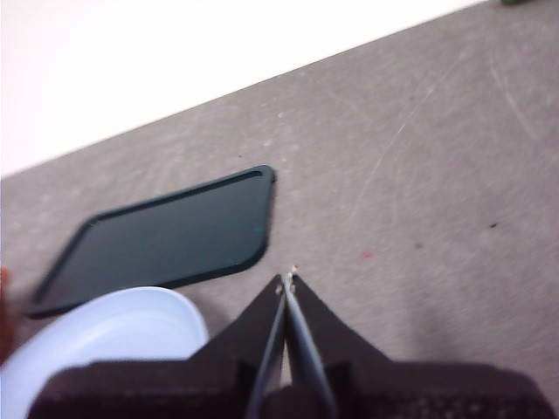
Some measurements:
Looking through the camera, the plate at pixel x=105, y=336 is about 33 cm away.
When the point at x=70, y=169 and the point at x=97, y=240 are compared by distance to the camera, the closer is the point at x=97, y=240.
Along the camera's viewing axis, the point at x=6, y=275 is 36 cm out.
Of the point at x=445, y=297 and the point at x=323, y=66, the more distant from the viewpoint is the point at x=323, y=66.
